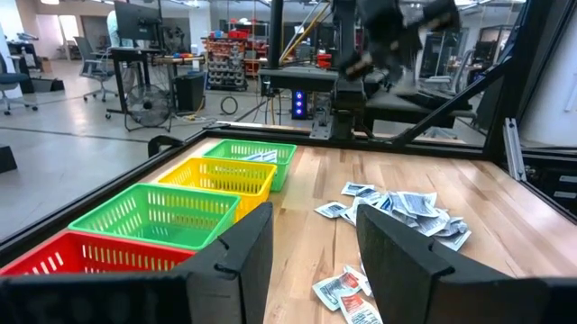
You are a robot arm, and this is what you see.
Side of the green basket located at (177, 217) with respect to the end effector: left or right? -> left
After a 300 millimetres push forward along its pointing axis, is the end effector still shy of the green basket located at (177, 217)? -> no
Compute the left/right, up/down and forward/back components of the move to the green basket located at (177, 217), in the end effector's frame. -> left: 166 millimetres / down: 147 millimetres / forward: 251 millimetres
